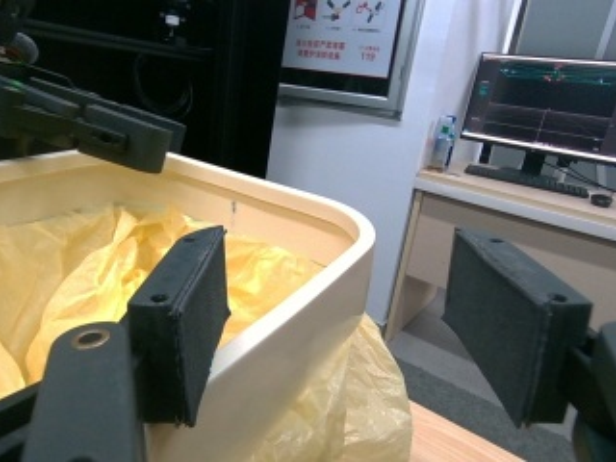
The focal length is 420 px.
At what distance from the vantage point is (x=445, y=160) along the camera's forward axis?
1.542m

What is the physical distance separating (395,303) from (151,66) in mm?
1260

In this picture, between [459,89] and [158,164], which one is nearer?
[158,164]

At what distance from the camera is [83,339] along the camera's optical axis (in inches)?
2.61

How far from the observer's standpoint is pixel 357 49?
152.0 centimetres

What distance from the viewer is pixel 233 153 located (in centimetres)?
162.0

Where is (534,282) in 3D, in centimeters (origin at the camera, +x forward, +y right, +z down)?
(7.5, 4.1, 0.9)

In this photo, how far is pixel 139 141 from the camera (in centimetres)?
20.4

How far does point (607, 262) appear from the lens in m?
1.241

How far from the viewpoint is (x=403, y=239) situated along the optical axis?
1.599 metres

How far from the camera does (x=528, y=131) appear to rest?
163.3cm

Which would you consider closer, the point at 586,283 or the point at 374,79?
the point at 586,283

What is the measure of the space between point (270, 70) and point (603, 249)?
120.7cm

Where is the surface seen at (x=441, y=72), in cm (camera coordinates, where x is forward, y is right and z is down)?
(142.3, 45.5, -54.1)

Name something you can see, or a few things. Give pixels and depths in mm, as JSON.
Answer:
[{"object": "poster", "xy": [343, 37], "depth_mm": 1538}, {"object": "keyboard", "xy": [528, 178], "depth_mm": 1621}, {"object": "long desk", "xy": [570, 206], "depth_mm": 1325}, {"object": "bottle", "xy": [443, 143], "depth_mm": 1517}]

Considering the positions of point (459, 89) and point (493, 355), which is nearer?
point (493, 355)

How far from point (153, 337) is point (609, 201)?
161.7 cm

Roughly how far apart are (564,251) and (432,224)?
16.87 inches
